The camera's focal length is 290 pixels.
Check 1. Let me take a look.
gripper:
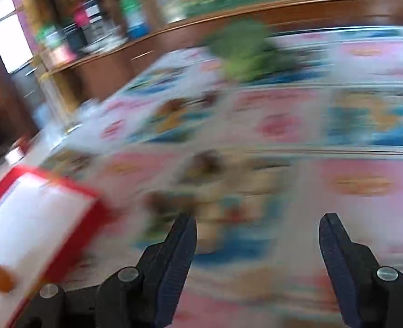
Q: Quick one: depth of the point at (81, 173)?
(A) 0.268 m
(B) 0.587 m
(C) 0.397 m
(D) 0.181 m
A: (C)
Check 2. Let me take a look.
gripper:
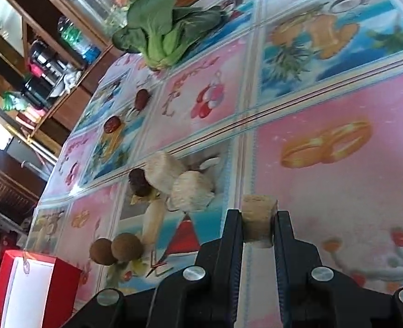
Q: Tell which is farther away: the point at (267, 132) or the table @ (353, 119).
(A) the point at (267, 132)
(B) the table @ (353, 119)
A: (A)
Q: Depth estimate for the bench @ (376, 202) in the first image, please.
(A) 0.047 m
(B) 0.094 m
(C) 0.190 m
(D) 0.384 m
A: (C)
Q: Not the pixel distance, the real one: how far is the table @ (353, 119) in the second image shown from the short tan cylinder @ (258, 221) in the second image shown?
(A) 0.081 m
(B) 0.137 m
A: (A)
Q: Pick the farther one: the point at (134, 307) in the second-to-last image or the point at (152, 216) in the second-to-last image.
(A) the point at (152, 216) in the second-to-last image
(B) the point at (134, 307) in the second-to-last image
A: (A)
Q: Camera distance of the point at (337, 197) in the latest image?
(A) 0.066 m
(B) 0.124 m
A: (B)
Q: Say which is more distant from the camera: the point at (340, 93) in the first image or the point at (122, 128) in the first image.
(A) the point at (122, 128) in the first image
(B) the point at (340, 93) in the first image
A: (A)
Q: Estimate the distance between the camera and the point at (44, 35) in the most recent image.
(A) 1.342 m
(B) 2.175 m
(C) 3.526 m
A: (A)
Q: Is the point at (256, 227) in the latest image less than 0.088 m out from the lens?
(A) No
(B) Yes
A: (A)
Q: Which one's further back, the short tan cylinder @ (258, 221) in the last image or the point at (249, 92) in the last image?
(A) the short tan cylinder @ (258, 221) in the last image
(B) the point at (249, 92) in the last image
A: (B)
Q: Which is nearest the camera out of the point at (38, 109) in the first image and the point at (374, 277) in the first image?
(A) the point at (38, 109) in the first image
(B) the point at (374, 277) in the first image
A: (B)
